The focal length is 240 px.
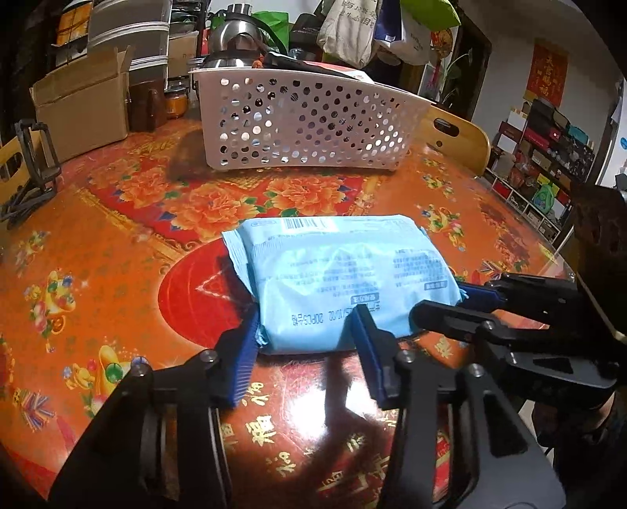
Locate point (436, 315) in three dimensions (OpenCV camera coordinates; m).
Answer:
(0.076, 0.040, 0.123)

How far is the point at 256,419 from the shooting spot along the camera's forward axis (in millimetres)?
98

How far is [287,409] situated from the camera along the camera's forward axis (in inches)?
4.12

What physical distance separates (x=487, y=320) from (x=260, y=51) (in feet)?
1.817

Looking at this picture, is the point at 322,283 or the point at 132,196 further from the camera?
the point at 132,196

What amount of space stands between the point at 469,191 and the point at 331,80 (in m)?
0.312

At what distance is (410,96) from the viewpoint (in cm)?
22.9

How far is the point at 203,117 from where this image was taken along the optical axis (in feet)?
0.676

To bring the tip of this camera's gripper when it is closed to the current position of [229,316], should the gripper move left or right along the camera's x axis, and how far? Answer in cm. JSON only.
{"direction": "left", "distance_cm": 4.8}

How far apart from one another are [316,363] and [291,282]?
0.050m

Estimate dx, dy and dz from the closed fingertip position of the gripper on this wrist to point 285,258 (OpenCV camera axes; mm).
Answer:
(-12, -29, 3)

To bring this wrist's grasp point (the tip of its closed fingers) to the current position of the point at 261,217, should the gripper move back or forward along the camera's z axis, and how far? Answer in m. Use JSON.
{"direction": "forward", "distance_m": 0.085}

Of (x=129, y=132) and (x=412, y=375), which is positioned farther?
(x=129, y=132)

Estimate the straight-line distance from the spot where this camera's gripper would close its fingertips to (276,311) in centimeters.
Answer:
2.0

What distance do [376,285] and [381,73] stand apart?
112.1 centimetres

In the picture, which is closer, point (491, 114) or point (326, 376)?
point (326, 376)

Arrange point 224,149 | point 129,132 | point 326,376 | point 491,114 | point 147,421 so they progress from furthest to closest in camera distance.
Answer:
point 491,114, point 129,132, point 224,149, point 326,376, point 147,421

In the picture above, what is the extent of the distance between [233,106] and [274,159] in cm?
8.1

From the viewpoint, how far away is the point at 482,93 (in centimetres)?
203.9

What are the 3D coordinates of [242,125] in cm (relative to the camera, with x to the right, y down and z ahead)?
(-6.6, -12.6, 21.8)

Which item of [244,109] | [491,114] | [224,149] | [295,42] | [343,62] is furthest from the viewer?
[491,114]

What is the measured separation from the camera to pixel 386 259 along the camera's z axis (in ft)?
0.461

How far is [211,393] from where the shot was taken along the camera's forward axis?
0.202 ft

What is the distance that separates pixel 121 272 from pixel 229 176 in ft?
0.533

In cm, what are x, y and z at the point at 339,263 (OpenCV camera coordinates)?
(1.8, 0.9, 13.4)

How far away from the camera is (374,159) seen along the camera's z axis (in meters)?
0.299

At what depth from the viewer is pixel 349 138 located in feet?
0.863
